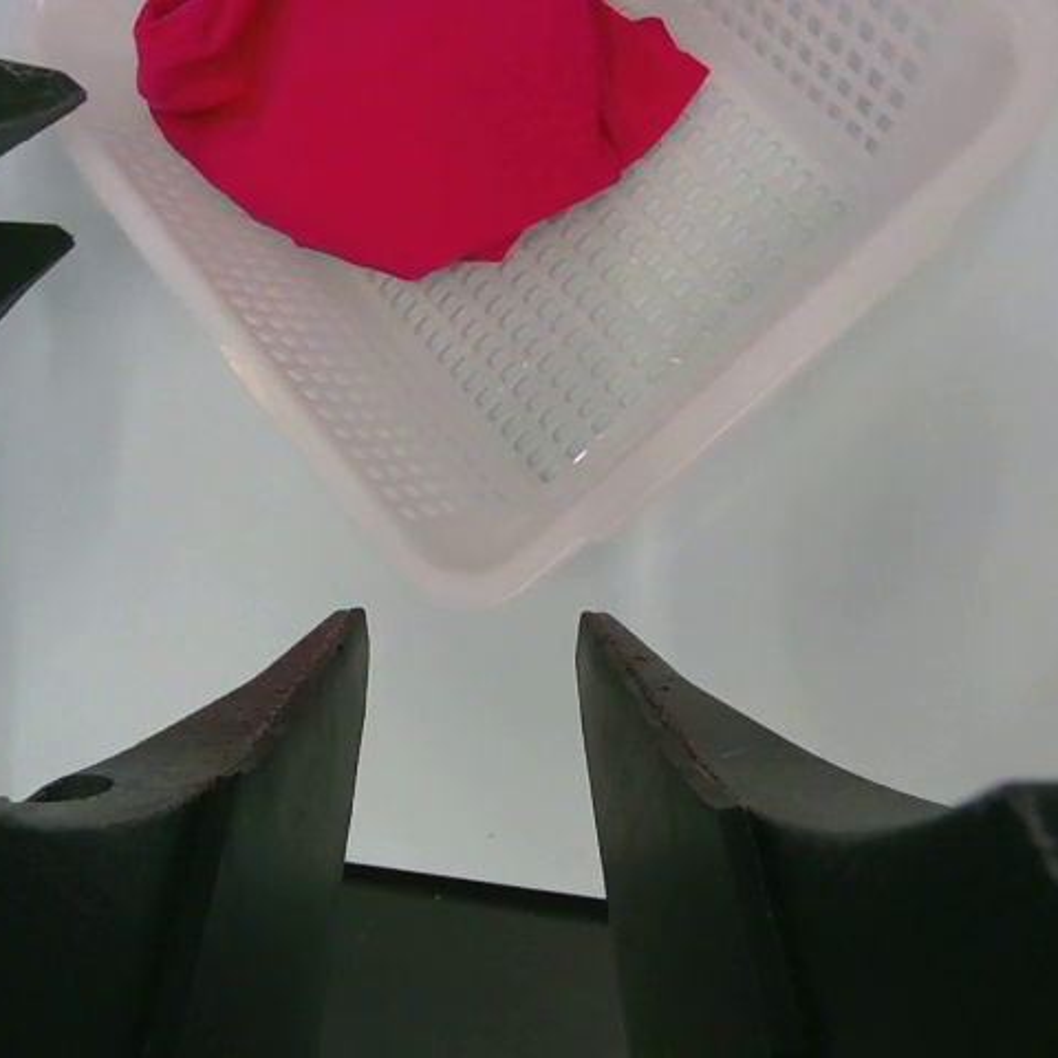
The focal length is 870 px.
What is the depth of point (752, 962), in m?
0.060
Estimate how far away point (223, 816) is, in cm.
7.0
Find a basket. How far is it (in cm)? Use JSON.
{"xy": [494, 413], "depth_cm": 40.3}
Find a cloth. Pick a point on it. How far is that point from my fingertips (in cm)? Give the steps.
Where the fingertips would meet: at (470, 632), depth ≈ 14.9 cm
Cloth: at (402, 133), depth ≈ 37.3 cm
Forward = object depth - fingertip depth = 37.3 - 14.9 = 22.4 cm
Right of the fingertips ≈ -3.1 cm
Down from the fingertips ≈ -19.1 cm
Straight-line distance = √(forward² + right² + down²) = √(22.4² + (-3.1)² + (-19.1)²) = 29.6 cm
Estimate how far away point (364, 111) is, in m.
0.371
